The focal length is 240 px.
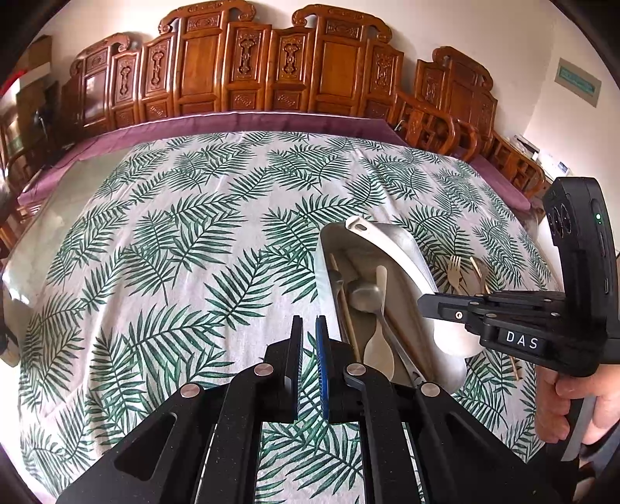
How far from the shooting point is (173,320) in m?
0.226

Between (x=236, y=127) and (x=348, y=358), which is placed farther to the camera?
(x=236, y=127)

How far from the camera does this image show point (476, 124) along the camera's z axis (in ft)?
3.568

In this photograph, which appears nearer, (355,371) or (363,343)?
(355,371)

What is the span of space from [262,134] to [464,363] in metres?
0.606

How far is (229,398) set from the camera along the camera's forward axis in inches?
2.50

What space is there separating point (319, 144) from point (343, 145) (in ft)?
0.216

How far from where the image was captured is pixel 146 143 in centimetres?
47.2

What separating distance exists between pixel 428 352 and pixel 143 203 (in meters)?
0.483

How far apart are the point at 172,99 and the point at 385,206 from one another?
121.1 centimetres

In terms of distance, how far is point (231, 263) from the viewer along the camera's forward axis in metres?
0.283

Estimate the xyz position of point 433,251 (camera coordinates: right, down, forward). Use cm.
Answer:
(20.0, -2.1, 34.8)

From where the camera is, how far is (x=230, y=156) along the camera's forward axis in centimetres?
44.6

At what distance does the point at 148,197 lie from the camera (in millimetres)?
342

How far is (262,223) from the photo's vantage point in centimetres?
33.2

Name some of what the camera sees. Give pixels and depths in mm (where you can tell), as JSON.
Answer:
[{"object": "cream spoon", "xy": [379, 349], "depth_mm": 227}, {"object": "grey metal tray", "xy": [412, 242], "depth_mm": 274}, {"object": "long cream ladle", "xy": [391, 248]}]

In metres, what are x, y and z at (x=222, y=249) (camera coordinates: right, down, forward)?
(-0.113, -0.019, 0.294)

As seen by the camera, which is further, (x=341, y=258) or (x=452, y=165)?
(x=452, y=165)
